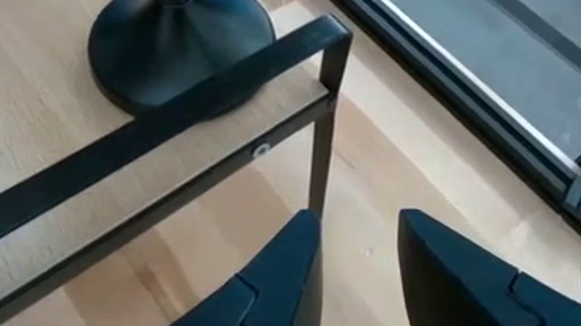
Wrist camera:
Which direction along the image's vertical axis must the gripper shift to point at the black stem holder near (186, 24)? -> Should be up.
would 0.07m of forward travel leave the gripper short of the black stem holder
Return a boolean. -> True
Determine if the black stem holder is positioned left of the end effector. Return a boolean. -> True
